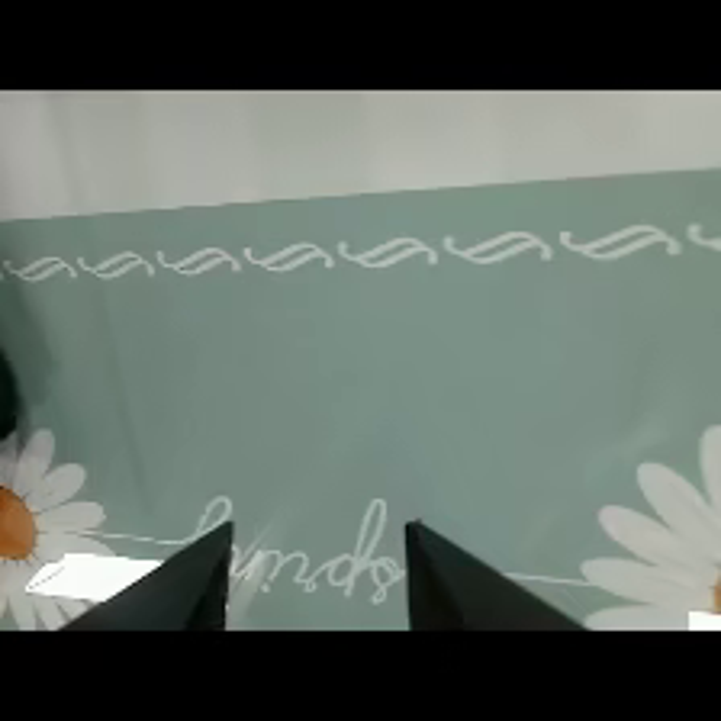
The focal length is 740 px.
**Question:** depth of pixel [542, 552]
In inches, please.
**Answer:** 10.2

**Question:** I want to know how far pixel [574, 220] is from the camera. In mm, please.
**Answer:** 222

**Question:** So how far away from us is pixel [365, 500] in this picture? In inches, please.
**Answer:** 10.9

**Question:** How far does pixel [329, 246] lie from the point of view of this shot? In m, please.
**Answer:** 0.250

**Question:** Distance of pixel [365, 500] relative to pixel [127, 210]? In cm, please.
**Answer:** 14.0

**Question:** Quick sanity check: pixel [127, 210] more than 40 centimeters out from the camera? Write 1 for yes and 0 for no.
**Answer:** 0

